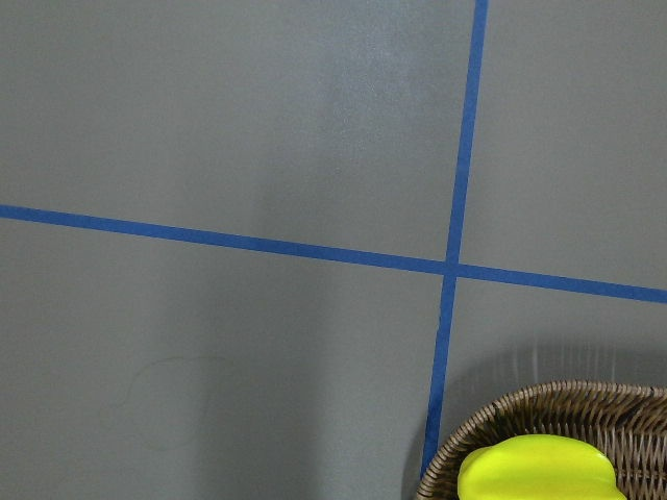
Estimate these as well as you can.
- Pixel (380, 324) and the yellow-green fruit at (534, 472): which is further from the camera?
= pixel (380, 324)
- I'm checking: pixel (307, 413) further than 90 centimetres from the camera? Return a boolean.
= False
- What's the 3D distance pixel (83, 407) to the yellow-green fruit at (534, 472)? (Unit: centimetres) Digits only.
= 32.2
